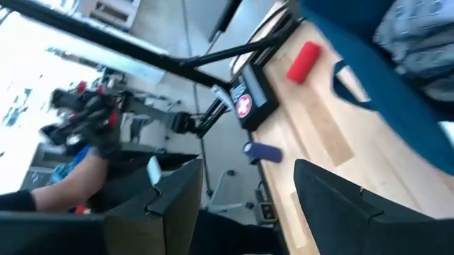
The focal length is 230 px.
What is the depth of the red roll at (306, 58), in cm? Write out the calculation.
True size: about 10.2 cm
Opposite edges: (293, 81), (315, 44)
Size in pixels = sqrt((315 - 293)^2 + (81 - 44)^2) = 43 px
Distance from the camera = focal length * true size / size in pixels = 230 * 10.2 / 43 = 54.6 cm
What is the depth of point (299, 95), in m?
0.60
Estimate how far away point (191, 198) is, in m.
0.08
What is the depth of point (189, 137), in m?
3.11
